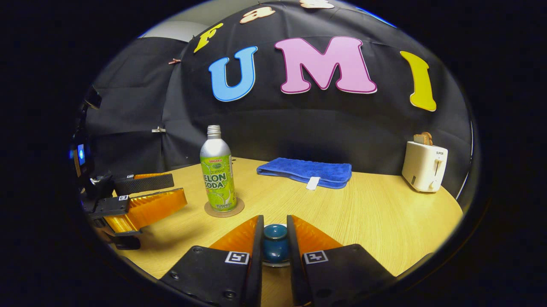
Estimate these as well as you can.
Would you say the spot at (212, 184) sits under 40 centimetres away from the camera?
yes

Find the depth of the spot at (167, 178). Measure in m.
Looks like 0.174 metres.

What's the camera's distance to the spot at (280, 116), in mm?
584 millimetres or so.

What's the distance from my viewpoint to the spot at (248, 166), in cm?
67.5 centimetres, roughly.

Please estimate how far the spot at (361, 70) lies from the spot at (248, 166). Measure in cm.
Best guess: 70.1 centimetres.

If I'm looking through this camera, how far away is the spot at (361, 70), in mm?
Looks like 325 millimetres.

